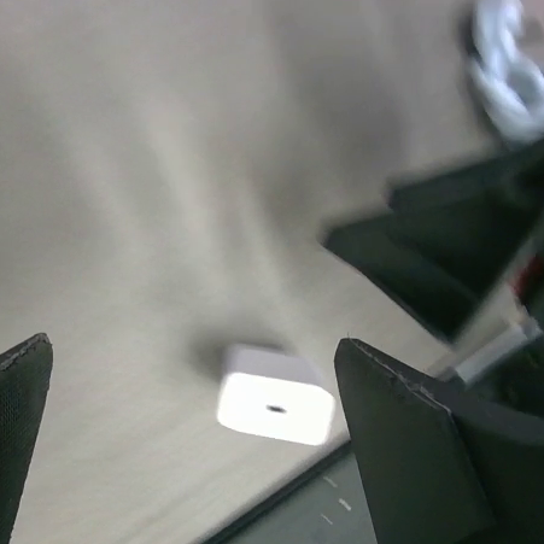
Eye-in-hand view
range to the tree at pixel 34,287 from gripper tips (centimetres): Not visible.
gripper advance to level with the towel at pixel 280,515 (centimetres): Not found.
